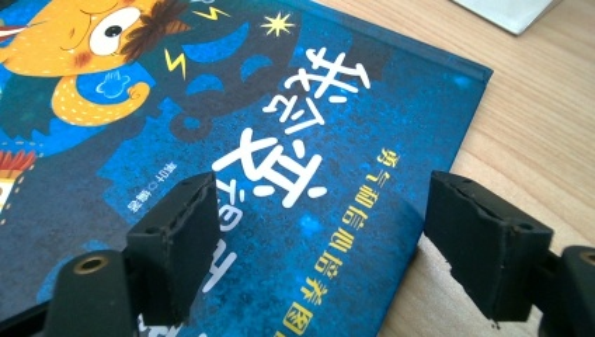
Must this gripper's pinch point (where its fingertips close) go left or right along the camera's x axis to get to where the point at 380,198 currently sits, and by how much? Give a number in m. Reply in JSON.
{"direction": "right", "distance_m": 0.019}

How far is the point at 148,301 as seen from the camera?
2.46 inches

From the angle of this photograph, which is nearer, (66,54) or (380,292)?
(380,292)

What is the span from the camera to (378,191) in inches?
4.00

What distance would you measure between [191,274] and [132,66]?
0.12 metres

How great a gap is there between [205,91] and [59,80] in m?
0.07

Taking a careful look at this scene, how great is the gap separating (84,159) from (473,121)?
15.9 cm

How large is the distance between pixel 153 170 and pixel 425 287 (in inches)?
4.04

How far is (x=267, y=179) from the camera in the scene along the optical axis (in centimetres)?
10.5

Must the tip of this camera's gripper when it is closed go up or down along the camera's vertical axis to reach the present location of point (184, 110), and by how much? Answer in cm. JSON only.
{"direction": "up", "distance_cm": 3.1}

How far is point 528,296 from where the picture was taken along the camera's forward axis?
6.3 centimetres

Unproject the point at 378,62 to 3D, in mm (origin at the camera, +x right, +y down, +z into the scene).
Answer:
(39, -51, 148)

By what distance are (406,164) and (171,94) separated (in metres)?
0.10

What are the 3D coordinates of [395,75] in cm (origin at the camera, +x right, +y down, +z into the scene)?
(4.5, -4.2, 13.8)

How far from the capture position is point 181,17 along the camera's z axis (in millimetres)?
165

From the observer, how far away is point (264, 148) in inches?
4.46

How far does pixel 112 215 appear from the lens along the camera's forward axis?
0.10 metres

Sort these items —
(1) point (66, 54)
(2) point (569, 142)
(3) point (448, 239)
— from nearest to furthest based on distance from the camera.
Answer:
(3) point (448, 239), (2) point (569, 142), (1) point (66, 54)

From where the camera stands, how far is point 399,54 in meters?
0.15

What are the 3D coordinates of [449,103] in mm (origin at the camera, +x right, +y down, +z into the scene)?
(68, -29, 136)

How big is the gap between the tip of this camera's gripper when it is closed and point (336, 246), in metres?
0.03

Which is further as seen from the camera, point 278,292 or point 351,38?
point 351,38

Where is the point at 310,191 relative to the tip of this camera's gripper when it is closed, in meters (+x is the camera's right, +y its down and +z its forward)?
(-0.004, 0.001, -0.010)

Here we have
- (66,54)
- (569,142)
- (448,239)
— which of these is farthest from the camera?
(66,54)

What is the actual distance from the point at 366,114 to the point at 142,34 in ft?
0.41

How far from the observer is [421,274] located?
10.6 cm

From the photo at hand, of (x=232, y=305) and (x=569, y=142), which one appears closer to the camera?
(x=232, y=305)
